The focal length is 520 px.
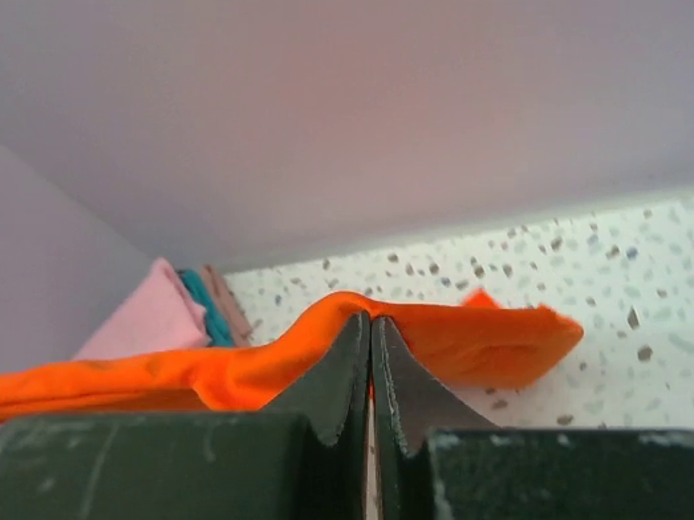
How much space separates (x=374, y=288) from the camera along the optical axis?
0.81 m

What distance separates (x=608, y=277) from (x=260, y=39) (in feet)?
1.66

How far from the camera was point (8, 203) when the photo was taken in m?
0.87

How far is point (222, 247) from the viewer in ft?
3.29

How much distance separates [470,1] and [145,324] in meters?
0.66

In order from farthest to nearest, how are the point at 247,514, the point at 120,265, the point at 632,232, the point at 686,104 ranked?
1. the point at 120,265
2. the point at 632,232
3. the point at 686,104
4. the point at 247,514

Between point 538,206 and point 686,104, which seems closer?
point 686,104

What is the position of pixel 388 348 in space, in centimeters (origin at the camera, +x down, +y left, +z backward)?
(1.9, -0.9, -11.5)

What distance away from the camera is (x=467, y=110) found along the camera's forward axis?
0.63m

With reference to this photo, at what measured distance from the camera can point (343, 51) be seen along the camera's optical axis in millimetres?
596

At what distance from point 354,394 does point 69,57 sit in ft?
2.44

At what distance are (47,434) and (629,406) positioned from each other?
61.7 cm

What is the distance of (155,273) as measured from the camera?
0.89 metres

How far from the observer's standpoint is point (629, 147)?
63.0 cm

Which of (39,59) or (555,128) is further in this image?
(39,59)

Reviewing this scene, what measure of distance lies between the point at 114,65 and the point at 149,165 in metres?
0.19

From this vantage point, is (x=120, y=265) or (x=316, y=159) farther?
(x=120, y=265)

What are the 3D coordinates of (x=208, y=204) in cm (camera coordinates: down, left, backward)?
(-9.3, 23.2, -89.6)

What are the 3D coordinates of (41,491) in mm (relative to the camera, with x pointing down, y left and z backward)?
(14, 18, -32)

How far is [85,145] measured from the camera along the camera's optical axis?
2.697ft

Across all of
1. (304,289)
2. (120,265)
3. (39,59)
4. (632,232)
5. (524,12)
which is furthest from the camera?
(120,265)

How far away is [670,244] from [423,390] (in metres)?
0.65

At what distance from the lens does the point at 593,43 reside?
52.9 cm
